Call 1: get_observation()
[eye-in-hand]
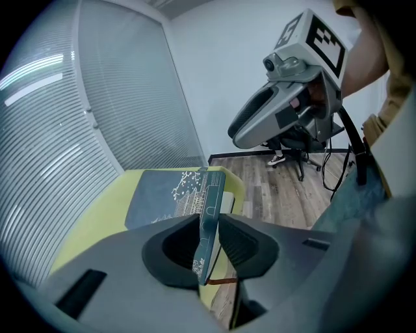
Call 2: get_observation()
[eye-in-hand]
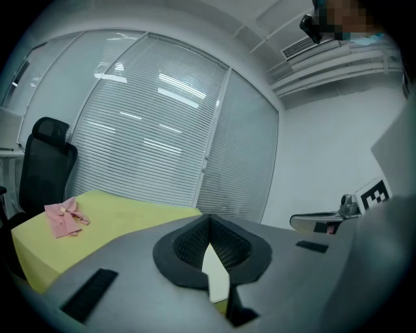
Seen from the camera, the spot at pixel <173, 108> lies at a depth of 65 centimetres.
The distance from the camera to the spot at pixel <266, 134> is 114 centimetres.
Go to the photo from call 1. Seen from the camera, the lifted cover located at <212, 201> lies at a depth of 12 centimetres.
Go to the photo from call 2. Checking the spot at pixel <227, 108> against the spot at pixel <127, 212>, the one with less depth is the spot at pixel <127, 212>.
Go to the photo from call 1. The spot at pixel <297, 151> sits 114 centimetres from the camera.
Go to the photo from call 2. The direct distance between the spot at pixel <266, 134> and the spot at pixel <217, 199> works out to 102 centimetres.
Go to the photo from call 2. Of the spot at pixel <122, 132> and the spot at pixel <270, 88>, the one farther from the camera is the spot at pixel <270, 88>.
